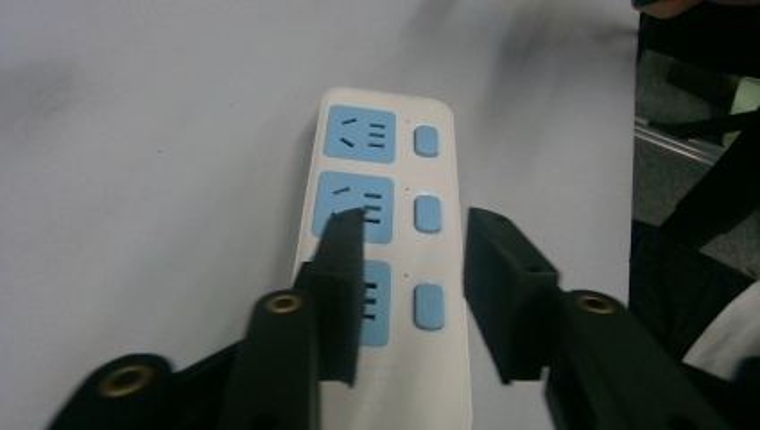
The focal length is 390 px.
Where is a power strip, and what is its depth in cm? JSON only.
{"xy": [384, 158], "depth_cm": 18.7}
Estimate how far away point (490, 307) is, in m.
0.09
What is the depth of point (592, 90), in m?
0.28
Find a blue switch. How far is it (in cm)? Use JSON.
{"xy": [425, 201], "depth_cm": 17.7}
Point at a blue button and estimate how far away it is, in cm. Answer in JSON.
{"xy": [429, 292], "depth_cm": 15.7}
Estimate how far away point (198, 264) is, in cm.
18.1
